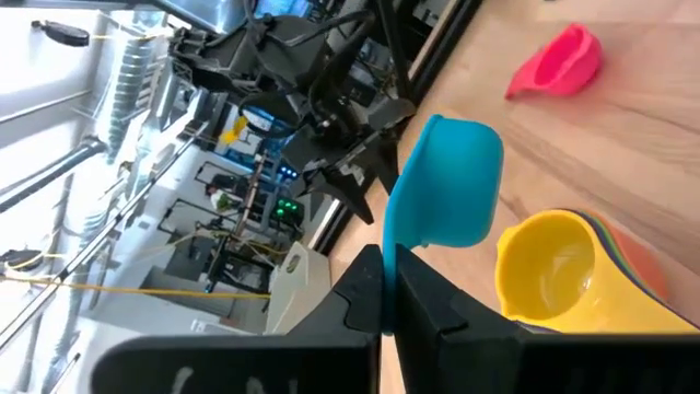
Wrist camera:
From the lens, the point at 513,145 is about 38.1 cm away.
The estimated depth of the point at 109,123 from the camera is 409.2 cm.
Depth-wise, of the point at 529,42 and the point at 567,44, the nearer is the point at 567,44.
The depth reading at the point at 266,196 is 507.0 cm.
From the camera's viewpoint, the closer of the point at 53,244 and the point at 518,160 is the point at 518,160.
